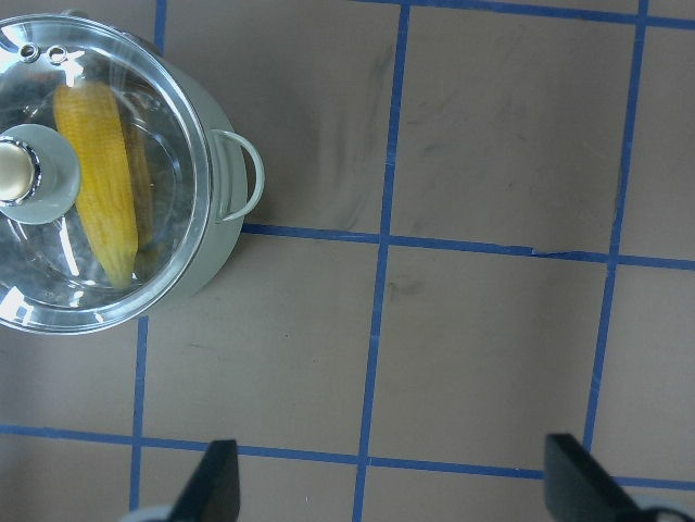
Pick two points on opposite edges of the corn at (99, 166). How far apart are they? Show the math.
True span ≈ 17.2 cm
Edges: (79, 82), (127, 285)
Span in the image = sqrt((127 - 79)^2 + (285 - 82)^2) = 209 px
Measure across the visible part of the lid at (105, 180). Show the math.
True span ≈ 22.7 cm
Edges: (105, 26), (105, 326)
Span in the image = 326 - 26 = 300 px
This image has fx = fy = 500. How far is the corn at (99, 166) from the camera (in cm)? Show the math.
Depth = focal length * true span / span in the image = 500 * 17.2 / 209 = 41.1 cm
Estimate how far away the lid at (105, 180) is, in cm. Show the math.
Depth = focal length * true span / span in the image = 500 * 22.7 / 300 = 37.8 cm
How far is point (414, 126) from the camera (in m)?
0.507
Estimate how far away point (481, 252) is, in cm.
51.9
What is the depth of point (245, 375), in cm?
53.3
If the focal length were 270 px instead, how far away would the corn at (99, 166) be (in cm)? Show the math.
Depth = focal length * true span / span in the image = 270 * 17.2 / 209 = 22.2 cm
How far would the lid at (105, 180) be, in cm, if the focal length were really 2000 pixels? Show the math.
Depth = focal length * true span / span in the image = 2000 * 22.7 / 300 = 151.3 cm
